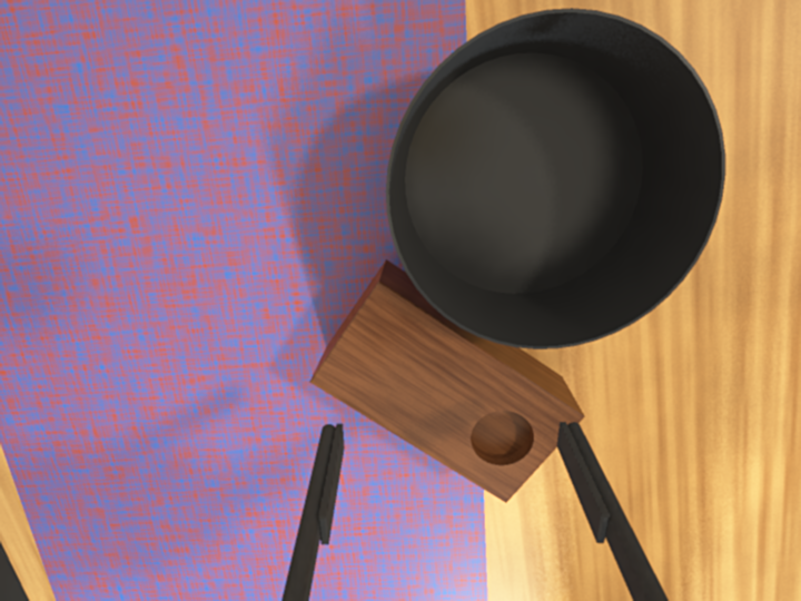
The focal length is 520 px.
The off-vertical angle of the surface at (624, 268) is 4°.
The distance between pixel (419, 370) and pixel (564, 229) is 8.5 centimeters.
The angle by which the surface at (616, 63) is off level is 86°.
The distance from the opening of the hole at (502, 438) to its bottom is 0.8 centimeters.
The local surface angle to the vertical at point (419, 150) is 90°.
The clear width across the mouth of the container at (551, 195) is 10.2 centimeters.
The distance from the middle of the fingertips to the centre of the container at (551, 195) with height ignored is 8.1 centimeters.
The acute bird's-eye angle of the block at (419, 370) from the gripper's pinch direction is 35°.
